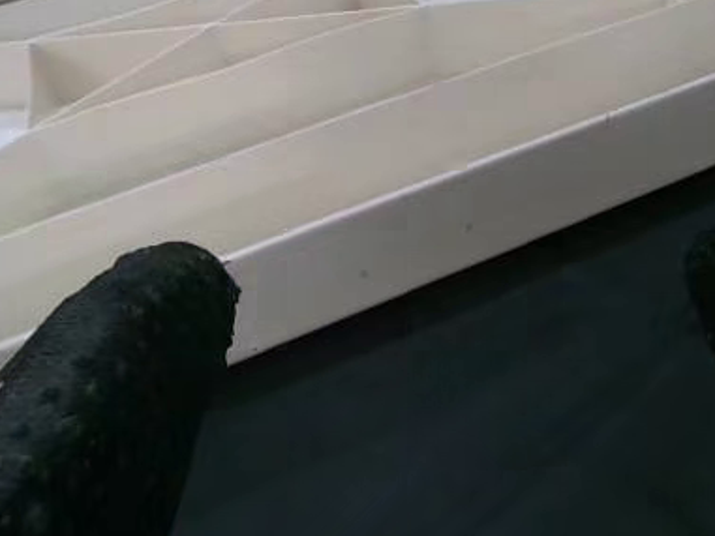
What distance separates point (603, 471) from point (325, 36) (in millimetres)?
167

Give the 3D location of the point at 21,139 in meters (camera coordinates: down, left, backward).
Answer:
(-0.038, 0.099, -0.225)

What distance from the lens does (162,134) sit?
242 mm

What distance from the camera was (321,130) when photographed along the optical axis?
198mm

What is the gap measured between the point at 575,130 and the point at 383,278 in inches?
2.33

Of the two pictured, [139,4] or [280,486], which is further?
[139,4]

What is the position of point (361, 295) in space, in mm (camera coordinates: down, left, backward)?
(7, -1, -185)

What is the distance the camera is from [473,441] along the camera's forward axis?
15.8 centimetres

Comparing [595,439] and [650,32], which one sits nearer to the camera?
[595,439]

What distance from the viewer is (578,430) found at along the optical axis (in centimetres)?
15.4

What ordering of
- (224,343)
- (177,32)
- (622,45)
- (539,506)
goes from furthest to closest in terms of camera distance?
(177,32)
(622,45)
(539,506)
(224,343)

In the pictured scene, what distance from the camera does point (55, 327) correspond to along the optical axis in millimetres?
74

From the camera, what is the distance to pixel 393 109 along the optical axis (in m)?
0.202

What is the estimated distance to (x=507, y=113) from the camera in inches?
8.40

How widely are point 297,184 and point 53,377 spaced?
13.9 centimetres

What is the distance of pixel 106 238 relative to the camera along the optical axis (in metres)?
0.188

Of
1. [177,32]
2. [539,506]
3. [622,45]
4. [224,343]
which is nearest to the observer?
[224,343]

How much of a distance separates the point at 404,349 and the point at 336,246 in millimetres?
30

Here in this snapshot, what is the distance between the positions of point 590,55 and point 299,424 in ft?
0.443

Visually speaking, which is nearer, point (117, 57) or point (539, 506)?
point (539, 506)

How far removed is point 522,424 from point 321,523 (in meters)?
0.045

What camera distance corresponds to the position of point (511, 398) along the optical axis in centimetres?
16.3

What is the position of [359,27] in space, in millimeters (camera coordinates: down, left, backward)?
(-82, 0, -251)
